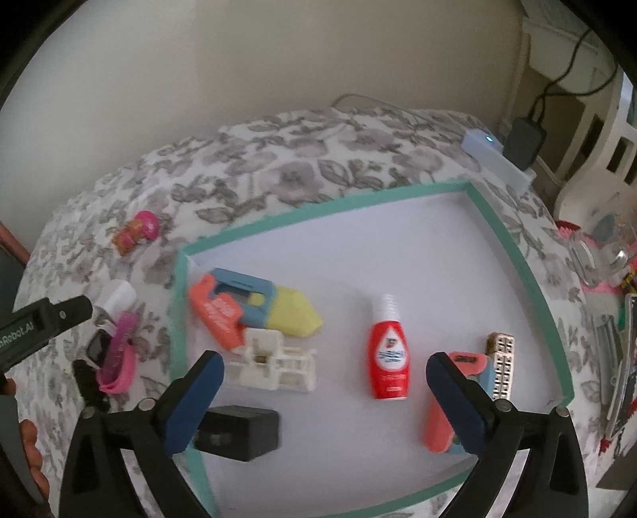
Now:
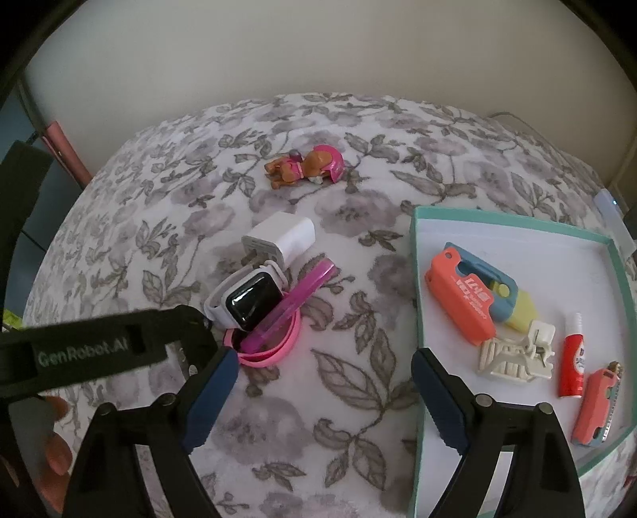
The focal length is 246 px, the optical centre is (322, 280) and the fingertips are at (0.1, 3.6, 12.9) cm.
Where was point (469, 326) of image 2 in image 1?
[219, 340]
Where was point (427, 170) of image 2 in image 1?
[226, 197]
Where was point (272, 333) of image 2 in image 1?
[114, 368]
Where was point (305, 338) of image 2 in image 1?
[137, 368]
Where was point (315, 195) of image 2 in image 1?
[143, 254]
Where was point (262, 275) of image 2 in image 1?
[101, 331]
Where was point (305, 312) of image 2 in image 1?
[135, 349]
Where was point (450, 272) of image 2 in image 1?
[201, 298]
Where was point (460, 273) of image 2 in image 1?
[214, 295]
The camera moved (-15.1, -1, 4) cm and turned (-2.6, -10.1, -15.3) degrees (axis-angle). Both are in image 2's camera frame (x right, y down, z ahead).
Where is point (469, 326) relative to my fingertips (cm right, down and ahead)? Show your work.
Match in image 1: (219, 340)
Lens distortion: too large to triangulate
Estimated depth ≈ 14.0 cm
Right of the camera ≈ 9.8 cm
Down from the camera ≈ 3.0 cm
From the fingertips = (right, down, depth) - fingertips = (9.8, 3.0, 14.0) - (0.1, 3.6, 12.9) = (9.7, -0.6, 1.1) cm
Between the fingers? no
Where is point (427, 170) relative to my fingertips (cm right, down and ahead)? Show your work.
Match in image 1: (226, 197)
Lens distortion: too large to triangulate
Estimated depth ≈ 23.1 cm
Right of the camera ≈ 11.5 cm
Down from the camera ≈ -12.0 cm
From the fingertips = (right, down, depth) - fingertips = (11.5, -12.0, 23.1) - (0.1, 3.6, 12.9) = (11.4, -15.6, 10.2) cm
Between the fingers? no
